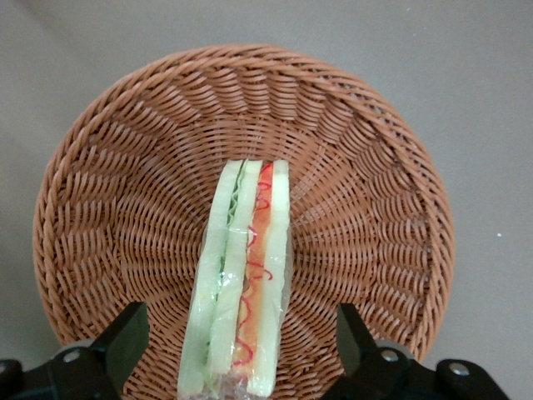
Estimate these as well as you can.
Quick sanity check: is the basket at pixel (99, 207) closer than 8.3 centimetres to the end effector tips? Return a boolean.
False
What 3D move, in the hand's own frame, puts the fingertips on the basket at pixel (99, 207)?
12.0 centimetres to the left, 3.4 centimetres up and 9.6 centimetres forward
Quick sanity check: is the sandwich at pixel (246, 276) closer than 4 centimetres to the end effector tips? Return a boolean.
True
